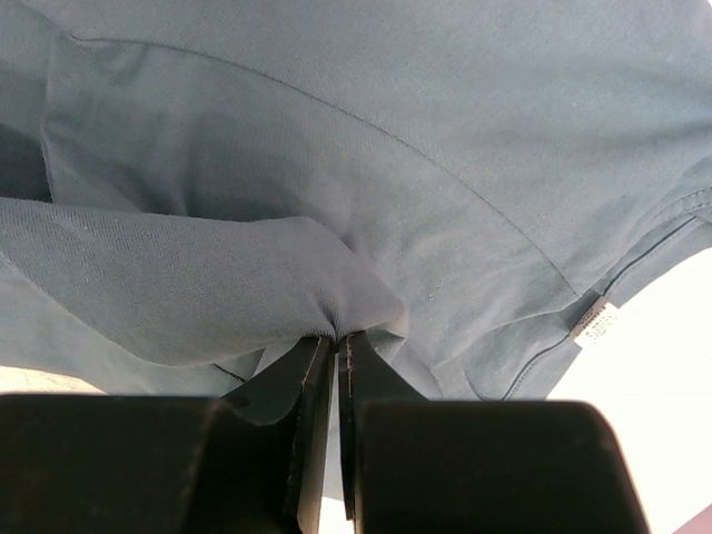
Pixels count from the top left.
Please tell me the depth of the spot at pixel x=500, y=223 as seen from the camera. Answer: 16.9 centimetres
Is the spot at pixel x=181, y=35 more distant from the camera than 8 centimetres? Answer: Yes
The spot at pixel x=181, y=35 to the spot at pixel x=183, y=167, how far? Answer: 3.7 centimetres
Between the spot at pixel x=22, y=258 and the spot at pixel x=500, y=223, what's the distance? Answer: 15.5 centimetres
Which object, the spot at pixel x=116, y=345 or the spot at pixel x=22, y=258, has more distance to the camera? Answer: The spot at pixel x=116, y=345
